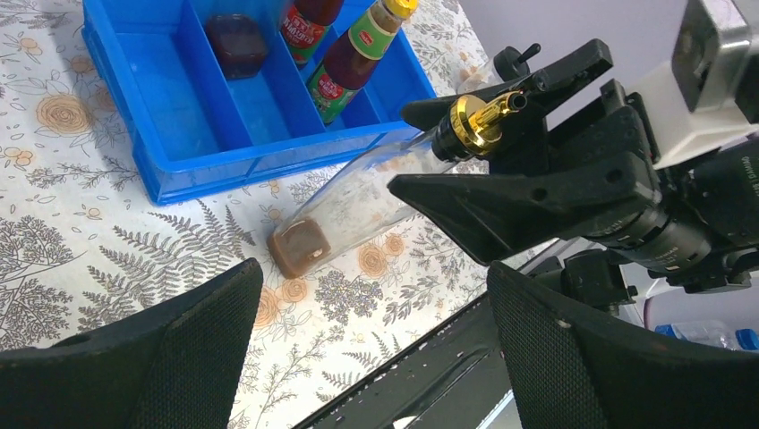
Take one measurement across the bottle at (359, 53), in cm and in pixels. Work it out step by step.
Physical size ≈ 4.5 cm
Endpoints: (337, 39), (376, 65)
Apparent size = sqrt((376 - 337)^2 + (65 - 39)^2) = 47 px
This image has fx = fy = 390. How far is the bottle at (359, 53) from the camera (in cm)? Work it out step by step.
Depth = focal length * physical size / apparent size = 390 * 4.5 / 47 = 37.3 cm
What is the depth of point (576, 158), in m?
0.204
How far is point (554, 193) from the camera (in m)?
0.182
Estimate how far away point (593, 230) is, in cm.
18.6
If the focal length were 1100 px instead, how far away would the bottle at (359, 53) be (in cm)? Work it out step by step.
Depth = focal length * physical size / apparent size = 1100 * 4.5 / 47 = 105.3 cm
